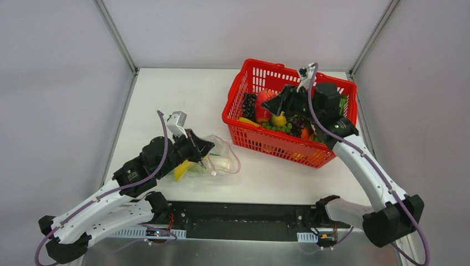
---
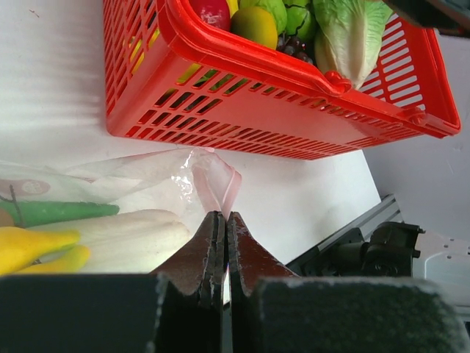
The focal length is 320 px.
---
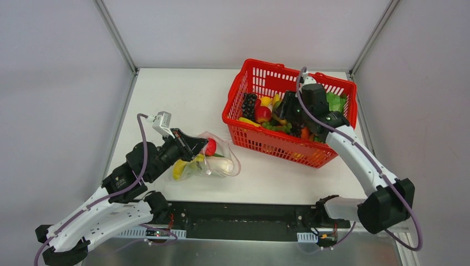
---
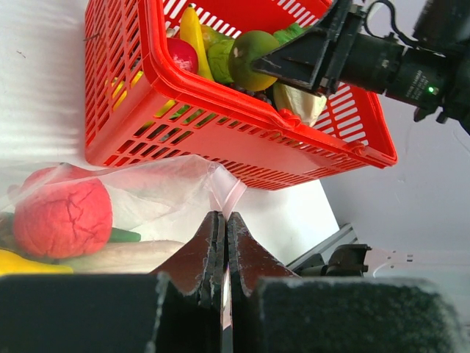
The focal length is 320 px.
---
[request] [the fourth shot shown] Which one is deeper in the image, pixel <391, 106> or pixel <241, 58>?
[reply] Pixel <391, 106>
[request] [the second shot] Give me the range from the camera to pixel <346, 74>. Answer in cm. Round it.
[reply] Roughly 47 cm
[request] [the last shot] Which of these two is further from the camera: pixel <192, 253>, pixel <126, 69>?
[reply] Pixel <126, 69>
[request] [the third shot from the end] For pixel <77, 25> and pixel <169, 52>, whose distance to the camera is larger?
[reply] Pixel <77, 25>
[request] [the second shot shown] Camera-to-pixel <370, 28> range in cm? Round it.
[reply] Roughly 45 cm
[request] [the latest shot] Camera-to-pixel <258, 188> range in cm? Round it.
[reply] Roughly 64 cm
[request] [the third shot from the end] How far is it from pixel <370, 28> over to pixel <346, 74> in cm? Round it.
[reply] Roughly 7 cm
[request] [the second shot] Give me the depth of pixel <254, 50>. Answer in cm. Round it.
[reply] Roughly 20 cm
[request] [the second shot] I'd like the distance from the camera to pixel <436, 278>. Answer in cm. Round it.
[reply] Roughly 43 cm
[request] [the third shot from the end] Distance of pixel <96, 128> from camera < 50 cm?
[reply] Yes
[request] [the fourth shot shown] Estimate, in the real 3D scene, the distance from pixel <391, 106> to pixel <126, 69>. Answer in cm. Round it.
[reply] Roughly 67 cm
